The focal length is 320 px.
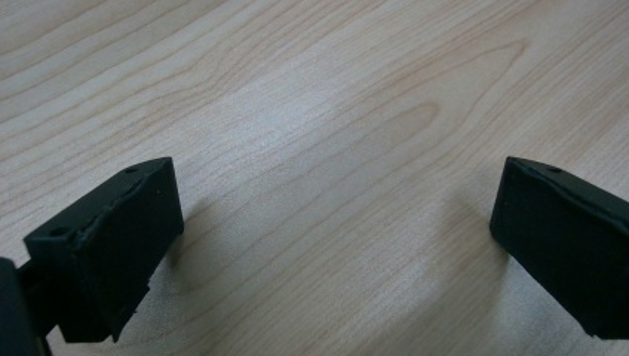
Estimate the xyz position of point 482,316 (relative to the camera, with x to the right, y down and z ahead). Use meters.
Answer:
(0.046, 0.038, 0.088)

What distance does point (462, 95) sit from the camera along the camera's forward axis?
0.382ft

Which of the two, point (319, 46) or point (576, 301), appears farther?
point (319, 46)

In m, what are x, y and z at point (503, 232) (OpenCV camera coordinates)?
(0.051, 0.015, 0.087)

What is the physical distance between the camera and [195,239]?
3.77 inches

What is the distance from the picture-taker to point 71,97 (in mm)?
114

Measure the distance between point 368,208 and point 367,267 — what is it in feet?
0.059

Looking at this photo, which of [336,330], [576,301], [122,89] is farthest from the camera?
[122,89]

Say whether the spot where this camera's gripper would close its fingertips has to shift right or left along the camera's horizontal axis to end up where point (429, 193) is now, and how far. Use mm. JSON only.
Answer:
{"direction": "right", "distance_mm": 27}

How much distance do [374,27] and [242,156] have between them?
75 millimetres

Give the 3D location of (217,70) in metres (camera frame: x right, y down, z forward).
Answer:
(-0.036, -0.040, 0.119)

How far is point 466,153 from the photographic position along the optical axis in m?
0.108

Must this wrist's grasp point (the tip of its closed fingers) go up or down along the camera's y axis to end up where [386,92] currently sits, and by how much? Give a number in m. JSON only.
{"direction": "up", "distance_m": 0.033}

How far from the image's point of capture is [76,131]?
10.9 cm

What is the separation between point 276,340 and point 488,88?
112 mm

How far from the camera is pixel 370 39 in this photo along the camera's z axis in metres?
0.126

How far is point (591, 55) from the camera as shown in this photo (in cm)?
12.5

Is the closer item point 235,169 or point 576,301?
point 576,301

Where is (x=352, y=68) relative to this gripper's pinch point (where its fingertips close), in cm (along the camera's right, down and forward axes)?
(0.4, -4.3, 0.9)

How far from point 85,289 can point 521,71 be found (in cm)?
14.8

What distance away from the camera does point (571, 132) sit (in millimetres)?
111

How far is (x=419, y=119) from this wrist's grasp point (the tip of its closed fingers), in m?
0.035

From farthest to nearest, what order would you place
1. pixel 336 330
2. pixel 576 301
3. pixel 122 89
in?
1. pixel 122 89
2. pixel 336 330
3. pixel 576 301

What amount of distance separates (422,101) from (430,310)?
0.229ft

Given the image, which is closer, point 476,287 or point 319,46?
point 476,287

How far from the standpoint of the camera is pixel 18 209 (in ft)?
0.323

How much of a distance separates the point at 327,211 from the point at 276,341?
39 millimetres
